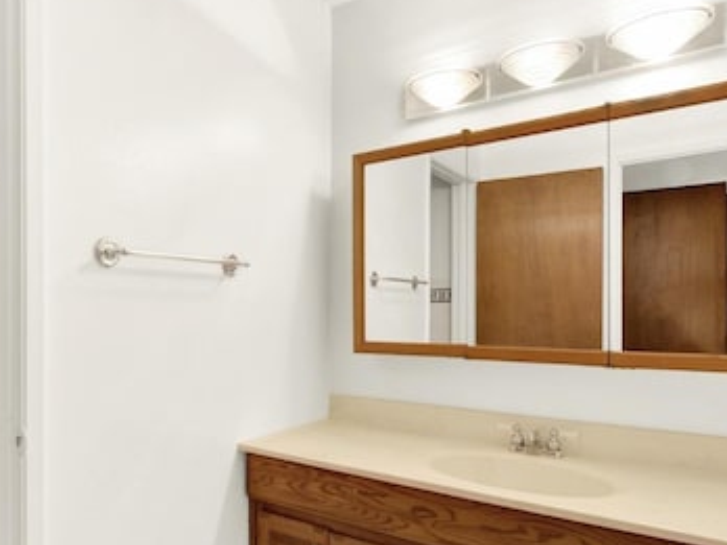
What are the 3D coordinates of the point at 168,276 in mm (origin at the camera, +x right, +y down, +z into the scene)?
(-568, 13, 1539)

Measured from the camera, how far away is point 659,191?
175cm

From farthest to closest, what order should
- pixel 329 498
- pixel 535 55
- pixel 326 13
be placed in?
pixel 326 13 > pixel 535 55 > pixel 329 498

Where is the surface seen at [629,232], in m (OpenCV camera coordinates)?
(0.74, -0.10, 1.77)

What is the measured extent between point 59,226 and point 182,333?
49 cm

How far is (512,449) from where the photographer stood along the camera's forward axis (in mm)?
1873

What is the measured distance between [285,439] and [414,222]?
0.90 meters

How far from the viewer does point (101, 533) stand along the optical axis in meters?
1.29

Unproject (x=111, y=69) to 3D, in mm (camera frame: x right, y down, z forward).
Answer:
(-657, -522, 1396)

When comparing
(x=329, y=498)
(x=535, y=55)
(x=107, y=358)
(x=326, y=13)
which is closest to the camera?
(x=107, y=358)

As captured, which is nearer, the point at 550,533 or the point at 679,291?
the point at 550,533

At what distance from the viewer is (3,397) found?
1166mm

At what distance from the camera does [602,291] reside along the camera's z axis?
1794mm

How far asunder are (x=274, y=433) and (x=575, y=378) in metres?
1.01

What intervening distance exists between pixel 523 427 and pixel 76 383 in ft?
4.59

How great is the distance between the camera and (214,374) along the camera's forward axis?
170cm

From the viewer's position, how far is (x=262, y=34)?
2.01 meters

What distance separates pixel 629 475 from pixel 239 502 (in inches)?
45.8

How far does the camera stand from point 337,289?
231cm

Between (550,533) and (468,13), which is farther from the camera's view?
(468,13)

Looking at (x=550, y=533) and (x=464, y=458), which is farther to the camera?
(x=464, y=458)

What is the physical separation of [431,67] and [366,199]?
1.76ft

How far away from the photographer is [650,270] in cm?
174
